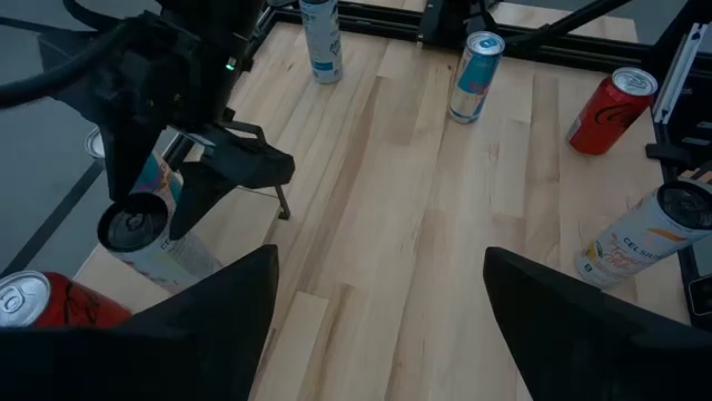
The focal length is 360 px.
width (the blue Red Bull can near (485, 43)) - 5.1cm.
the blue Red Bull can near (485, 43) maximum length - 14.1cm.
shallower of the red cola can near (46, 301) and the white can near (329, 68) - The red cola can.
